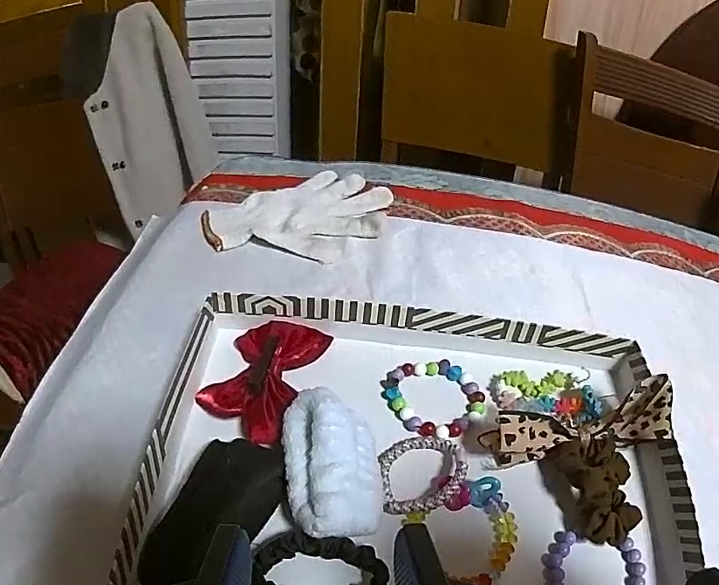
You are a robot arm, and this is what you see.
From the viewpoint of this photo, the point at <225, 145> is 114.0 cm away.
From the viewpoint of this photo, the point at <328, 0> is 94.1 cm away.
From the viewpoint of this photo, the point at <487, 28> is 90.2 cm away.
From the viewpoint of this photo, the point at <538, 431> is 31.7 cm away.
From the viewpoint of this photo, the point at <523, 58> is 91.5 cm away.
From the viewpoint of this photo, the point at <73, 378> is 36.2 cm away.
